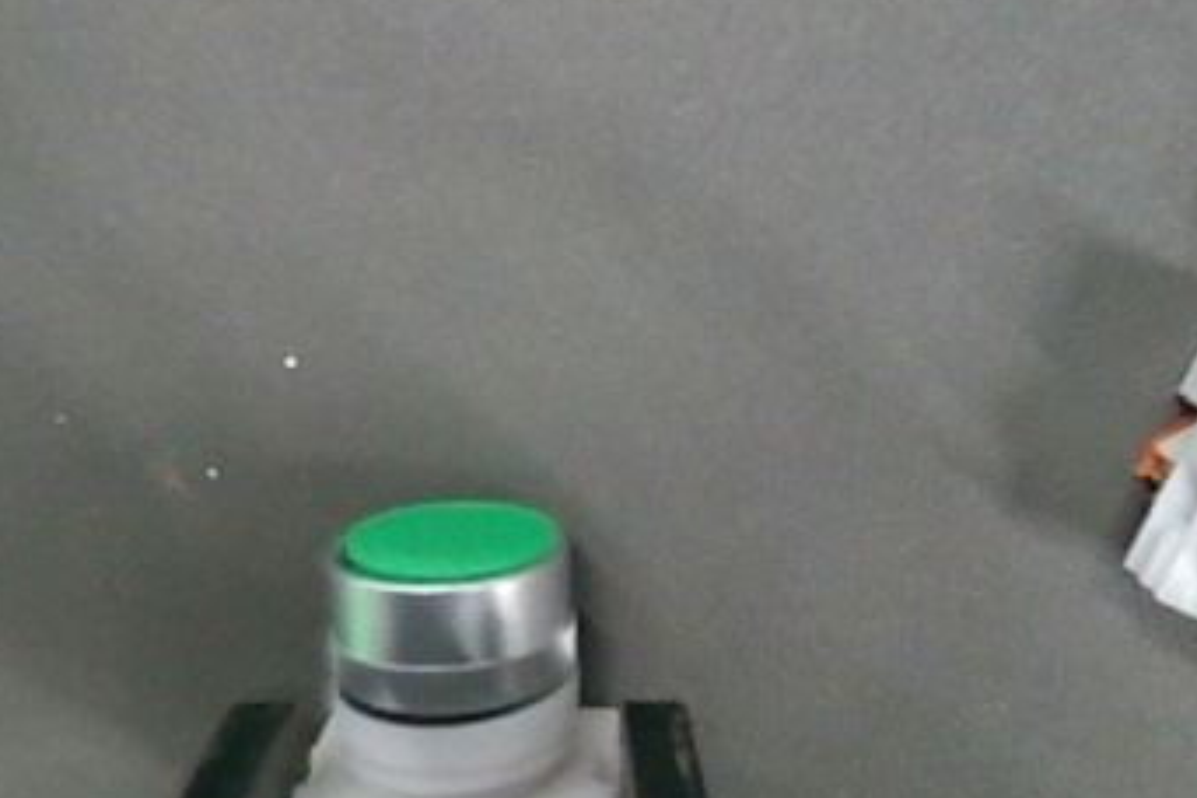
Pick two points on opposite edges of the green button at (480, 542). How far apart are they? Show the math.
Actual size ≈ 2.4 cm
Edge pixels: (344, 542), (561, 542)
Size in pixels = 561 − 344 = 217 px
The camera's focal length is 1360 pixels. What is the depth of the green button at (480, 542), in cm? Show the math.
Depth = focal length × actual size ÷ size in pixels = 1360 × 2.4 ÷ 217 = 15.0 cm
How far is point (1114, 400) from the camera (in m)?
0.16
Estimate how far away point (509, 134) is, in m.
0.16
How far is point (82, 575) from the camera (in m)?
0.17
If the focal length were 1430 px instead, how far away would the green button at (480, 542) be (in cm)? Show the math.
Depth = focal length × actual size ÷ size in pixels = 1430 × 2.4 ÷ 217 = 15.8 cm
